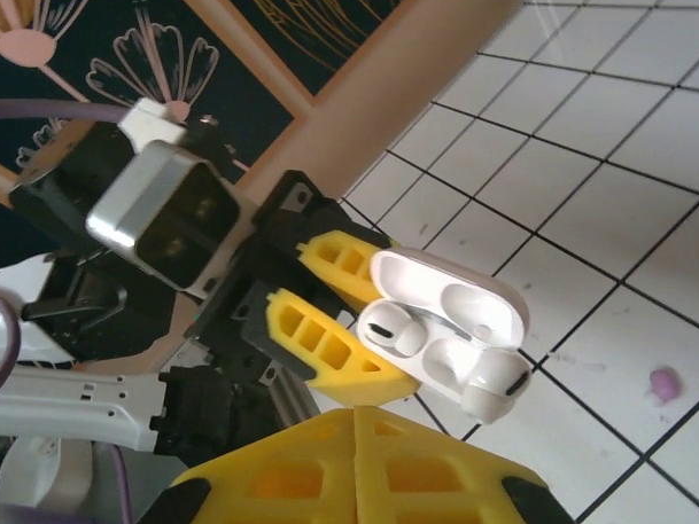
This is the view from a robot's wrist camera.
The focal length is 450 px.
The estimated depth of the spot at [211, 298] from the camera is 19.6 cm.
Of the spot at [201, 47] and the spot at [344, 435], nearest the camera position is the spot at [344, 435].
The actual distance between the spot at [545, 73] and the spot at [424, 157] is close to 18.3 cm.
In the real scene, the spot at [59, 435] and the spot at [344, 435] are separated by 43.0 cm, point to point.
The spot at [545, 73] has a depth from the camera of 57.4 cm.
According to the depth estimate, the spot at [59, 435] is 39.7 cm from the camera.
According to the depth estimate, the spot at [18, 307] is 28.1 cm from the camera.
